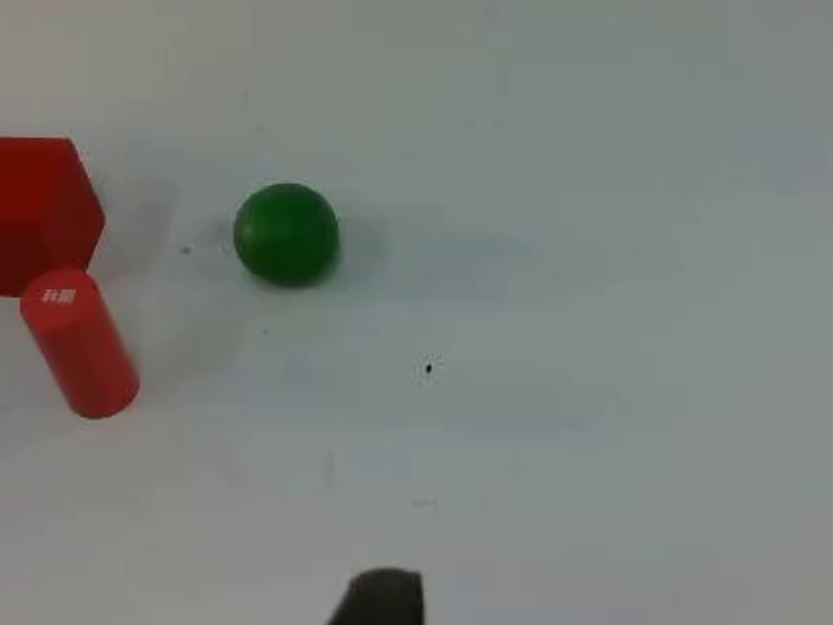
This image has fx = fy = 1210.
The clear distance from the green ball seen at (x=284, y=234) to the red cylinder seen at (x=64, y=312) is 6.1 centimeters.
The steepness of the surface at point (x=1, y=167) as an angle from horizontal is 1 degree.
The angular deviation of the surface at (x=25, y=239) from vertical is 2 degrees.
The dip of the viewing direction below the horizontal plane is 49 degrees.
